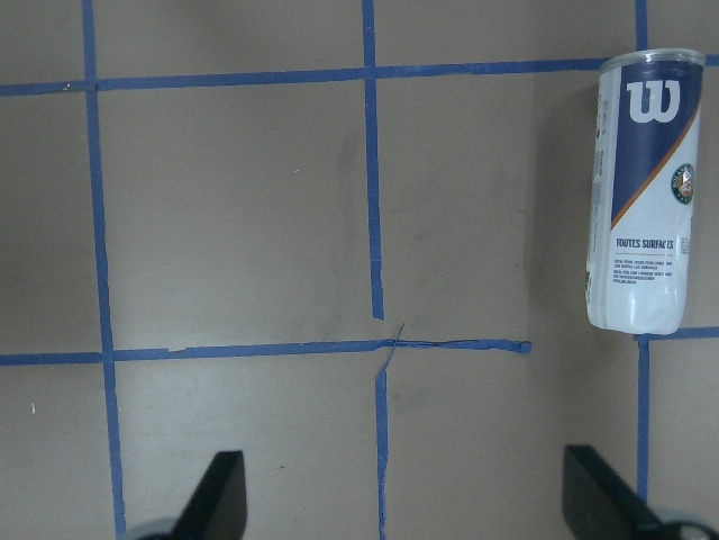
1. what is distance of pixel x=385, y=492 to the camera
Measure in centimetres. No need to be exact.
~48cm
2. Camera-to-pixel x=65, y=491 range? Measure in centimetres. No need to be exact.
~48cm
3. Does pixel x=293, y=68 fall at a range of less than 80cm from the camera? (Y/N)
Y
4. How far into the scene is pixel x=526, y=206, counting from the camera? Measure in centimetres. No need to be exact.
~46cm
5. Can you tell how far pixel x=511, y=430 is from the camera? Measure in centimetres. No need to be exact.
~48cm
